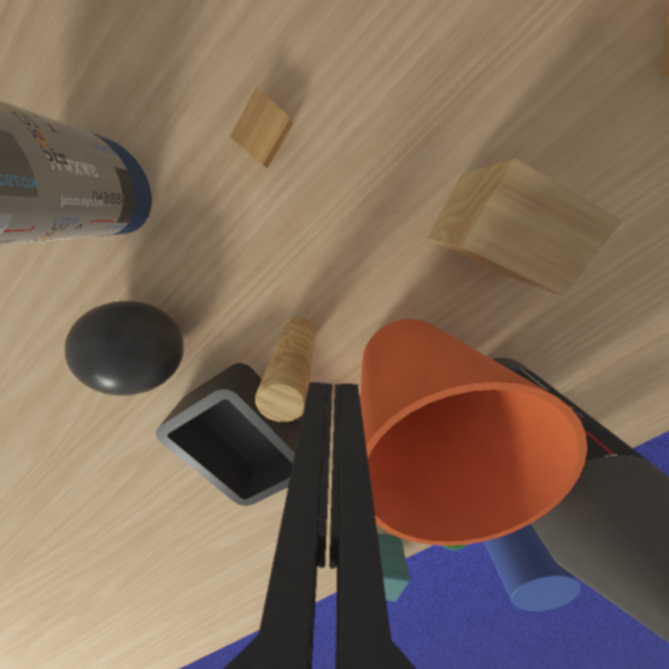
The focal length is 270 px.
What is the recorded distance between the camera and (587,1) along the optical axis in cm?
12.7

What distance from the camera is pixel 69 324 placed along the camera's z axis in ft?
0.61

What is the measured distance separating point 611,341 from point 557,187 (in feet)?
0.50

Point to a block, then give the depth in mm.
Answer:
(523,226), 120 mm

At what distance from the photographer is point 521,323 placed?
191mm

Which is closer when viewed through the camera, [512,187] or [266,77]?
[512,187]

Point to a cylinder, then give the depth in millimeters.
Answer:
(288, 373), 119 millimeters

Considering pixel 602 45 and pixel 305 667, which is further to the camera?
pixel 602 45

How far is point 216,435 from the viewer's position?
22.1 cm

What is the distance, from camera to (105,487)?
25.1 cm

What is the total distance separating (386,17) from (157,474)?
0.35 meters

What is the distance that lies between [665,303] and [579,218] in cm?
14.1

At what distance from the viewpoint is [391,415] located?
98 mm

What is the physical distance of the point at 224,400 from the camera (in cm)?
21.0

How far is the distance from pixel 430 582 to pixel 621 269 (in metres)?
1.97

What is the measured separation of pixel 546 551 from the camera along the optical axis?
0.567 ft

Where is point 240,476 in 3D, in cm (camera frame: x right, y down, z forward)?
(-7.7, 11.7, 22.0)

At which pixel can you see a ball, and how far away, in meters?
[124, 347], 0.139 meters

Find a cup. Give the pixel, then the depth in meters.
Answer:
[459,440], 0.165 meters

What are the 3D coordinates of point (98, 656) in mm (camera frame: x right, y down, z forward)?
(-343, 467, 389)

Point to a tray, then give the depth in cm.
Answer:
(232, 436), 22.5 cm

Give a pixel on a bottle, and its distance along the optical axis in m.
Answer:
[612,522], 0.104 m

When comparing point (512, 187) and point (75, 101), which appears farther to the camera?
point (75, 101)
